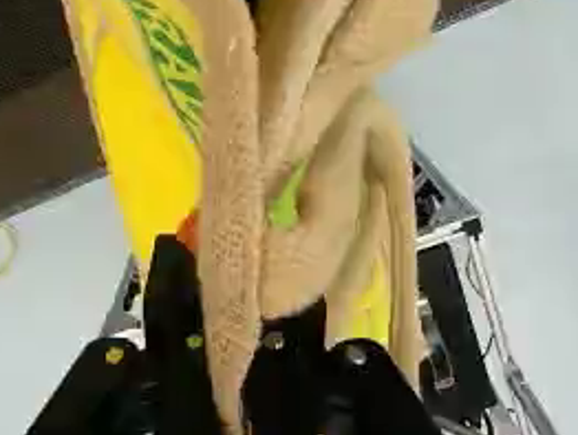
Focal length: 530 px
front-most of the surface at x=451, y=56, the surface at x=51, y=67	The surface at x=51, y=67.
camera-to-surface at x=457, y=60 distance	117 centimetres.
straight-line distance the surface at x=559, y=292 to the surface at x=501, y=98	56 centimetres.
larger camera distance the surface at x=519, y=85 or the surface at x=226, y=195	The surface at x=519, y=85.
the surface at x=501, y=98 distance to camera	122 centimetres.
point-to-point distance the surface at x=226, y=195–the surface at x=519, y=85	126 centimetres.
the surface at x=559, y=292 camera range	148 centimetres.
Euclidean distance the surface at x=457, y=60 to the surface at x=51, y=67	94 centimetres.
